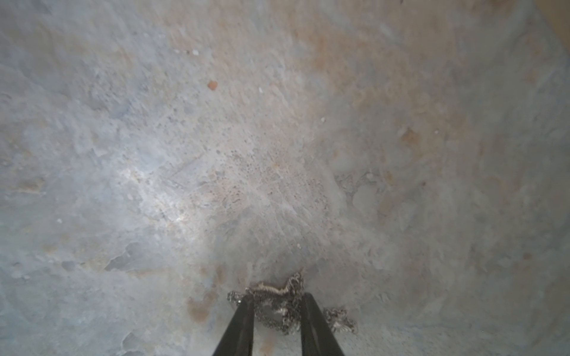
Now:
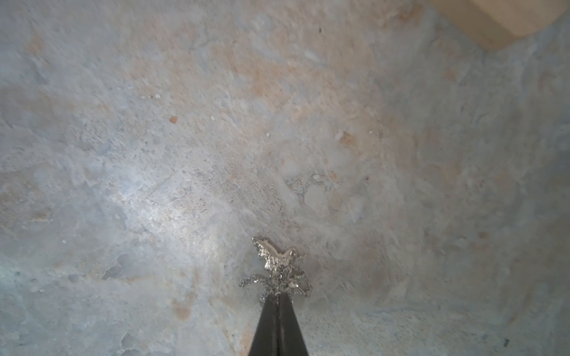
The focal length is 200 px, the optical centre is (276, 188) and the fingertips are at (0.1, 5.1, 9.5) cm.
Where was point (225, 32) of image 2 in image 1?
out of view
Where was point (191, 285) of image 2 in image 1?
[212, 284]
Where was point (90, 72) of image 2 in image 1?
[110, 6]
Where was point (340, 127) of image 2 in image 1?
[405, 121]
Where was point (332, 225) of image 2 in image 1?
[378, 232]
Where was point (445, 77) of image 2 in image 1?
[526, 80]
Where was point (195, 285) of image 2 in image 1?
[217, 284]
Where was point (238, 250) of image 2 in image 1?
[270, 250]
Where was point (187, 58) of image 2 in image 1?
[238, 9]
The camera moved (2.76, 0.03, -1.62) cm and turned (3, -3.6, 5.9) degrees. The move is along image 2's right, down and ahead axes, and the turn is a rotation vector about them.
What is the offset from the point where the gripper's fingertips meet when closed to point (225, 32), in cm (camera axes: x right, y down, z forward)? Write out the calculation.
Match in image 1: out of view, so can't triangulate
Estimated depth ~ 9.8 cm
Right of the camera ~ -2.5 cm
Down from the camera ~ -7.2 cm
From the fingertips = (right, down, depth) - fingertips = (-2.5, -7.2, 9.8) - (0.1, 5.1, 9.5) = (-2.6, -12.3, 0.3) cm
Between the fingers? no
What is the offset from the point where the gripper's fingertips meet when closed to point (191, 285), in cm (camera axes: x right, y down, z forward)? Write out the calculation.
Match in image 1: (212, 284)
Lens distortion: small
With the camera's turn undone = (212, 284) rotated by (-3, 3.6, -5.9) degrees = (235, 301)
Shift in x = 235 - 191 = 44 px
Pixels from centre = 235 - 276 = -41 px
Depth = (focal length * move right - pixels from centre * move ahead) / shift = (200 * 2.76 - (-41) * (-1.62)) / 44 = (552 - 66.42) / 44 = 485.58 / 44 = 11.0 cm
Right of the camera ~ -4.6 cm
Down from the camera ~ 5.0 cm
From the fingertips = (right, down, depth) - fingertips = (-4.6, 5.0, 11.0) - (0.1, 5.1, 9.5) = (-4.7, -0.1, 1.5) cm
Between the fingers? maybe
